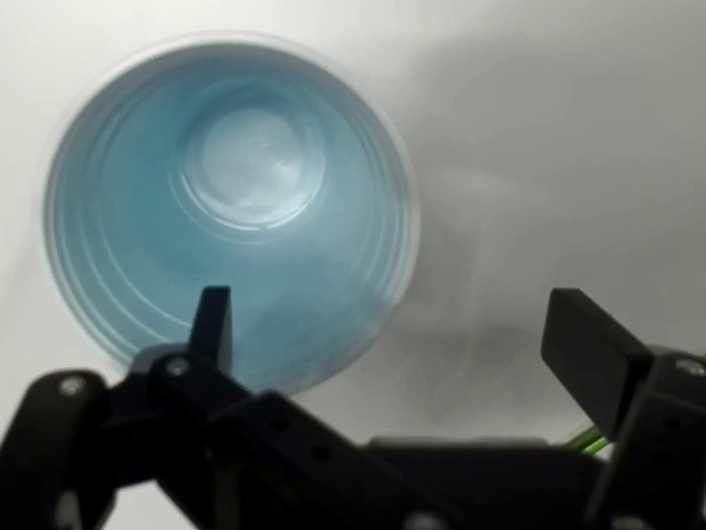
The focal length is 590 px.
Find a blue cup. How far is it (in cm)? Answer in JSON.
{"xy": [230, 179], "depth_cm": 25.2}
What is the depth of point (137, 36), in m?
0.24
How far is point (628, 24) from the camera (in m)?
0.24
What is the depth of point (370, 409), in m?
0.30
